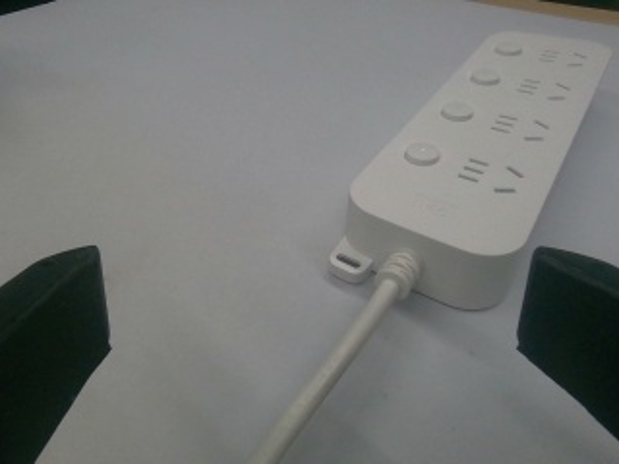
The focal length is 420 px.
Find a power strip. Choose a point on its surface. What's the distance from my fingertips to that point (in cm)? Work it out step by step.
Where the fingertips would meet: at (297, 256), depth ~ 11.2 cm
Power strip: at (451, 188), depth ~ 16.4 cm
Forward = object depth - fingertip depth = 16.4 - 11.2 = 5.2 cm
Right of the fingertips ~ 6.4 cm
Down from the fingertips ~ -2.3 cm
Distance = sqrt(forward**2 + right**2 + down**2) = sqrt(5.2**2 + 6.4**2 + (-2.3)**2) = 8.6 cm
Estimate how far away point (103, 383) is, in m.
0.152
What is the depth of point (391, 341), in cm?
15.5
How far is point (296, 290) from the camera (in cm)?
17.5
